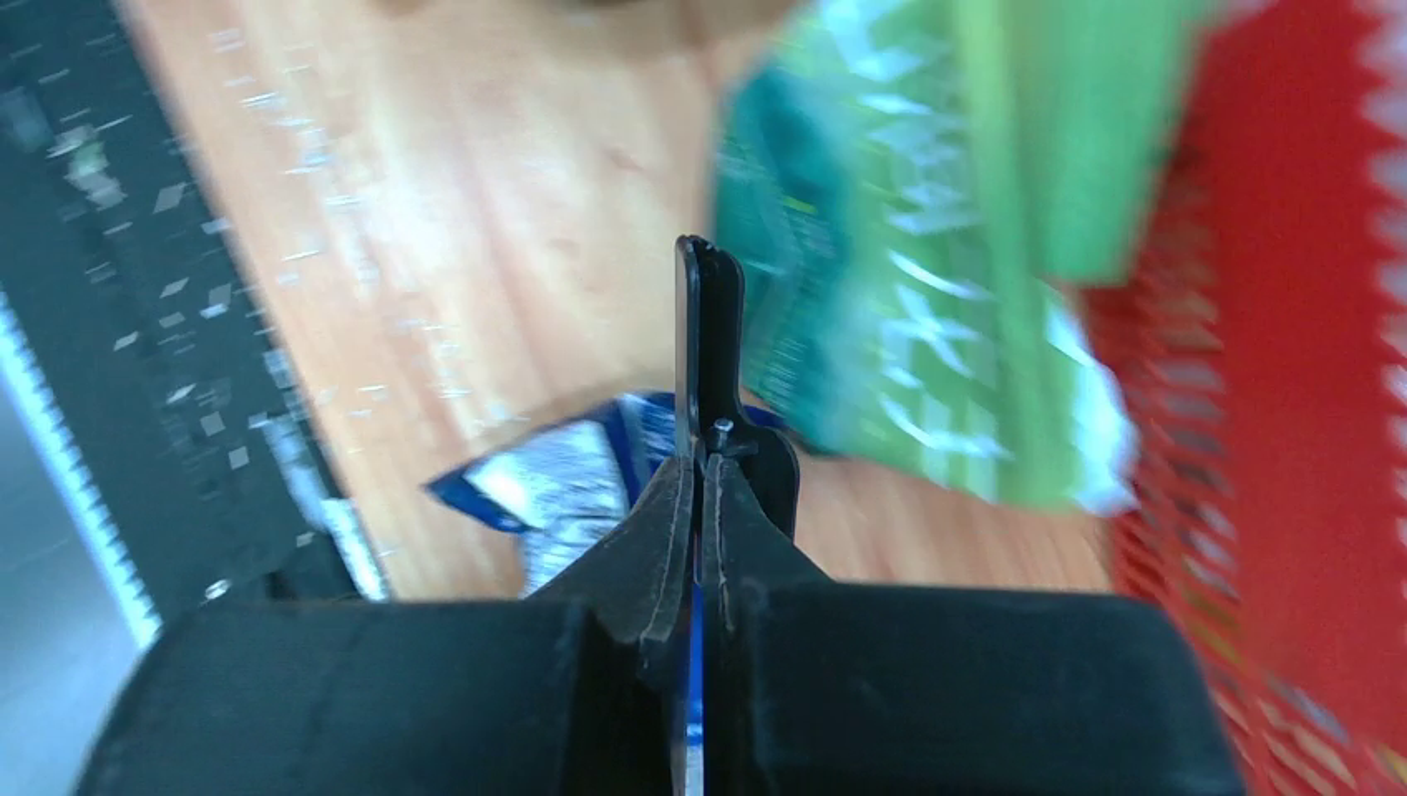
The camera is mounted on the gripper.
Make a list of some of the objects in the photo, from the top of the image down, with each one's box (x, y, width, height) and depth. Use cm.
- red plastic basket: [1088, 0, 319, 794], 26.1 cm
- green plastic bag: [715, 0, 491, 507], 22.2 cm
- blue and white packet: [428, 391, 274, 403], 30.4 cm

